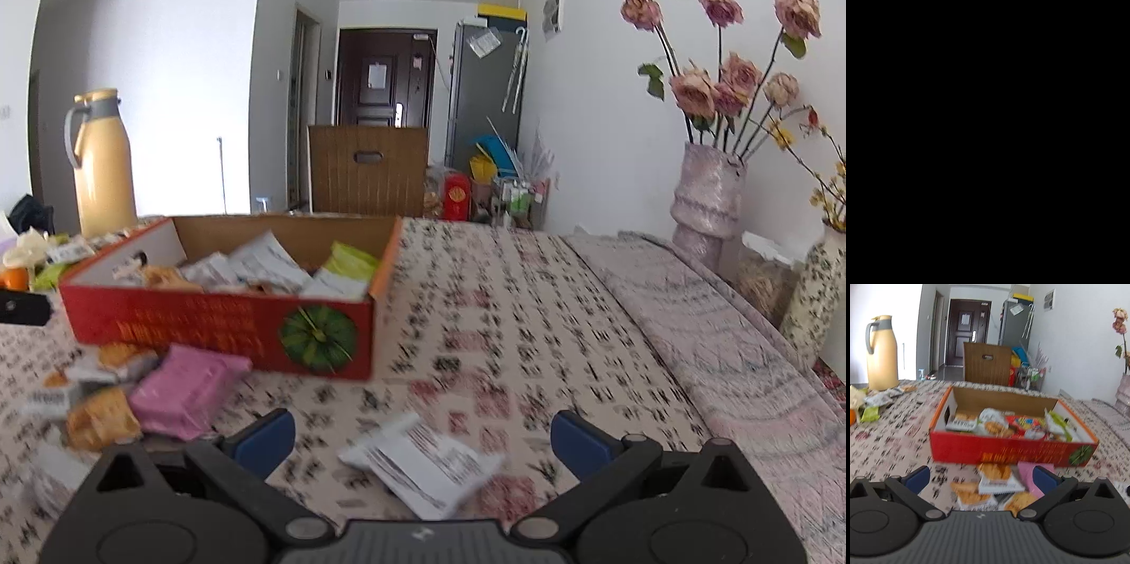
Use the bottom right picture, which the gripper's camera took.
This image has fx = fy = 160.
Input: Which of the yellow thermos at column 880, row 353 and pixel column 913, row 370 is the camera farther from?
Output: pixel column 913, row 370
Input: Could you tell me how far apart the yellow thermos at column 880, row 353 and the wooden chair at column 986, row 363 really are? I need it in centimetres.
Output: 83.8 centimetres
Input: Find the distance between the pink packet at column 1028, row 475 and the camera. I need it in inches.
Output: 10.0 inches
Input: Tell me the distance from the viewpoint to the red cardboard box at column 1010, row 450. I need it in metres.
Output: 0.265 metres
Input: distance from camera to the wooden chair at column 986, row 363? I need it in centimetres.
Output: 118.4 centimetres
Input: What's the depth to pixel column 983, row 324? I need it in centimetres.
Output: 403.3 centimetres
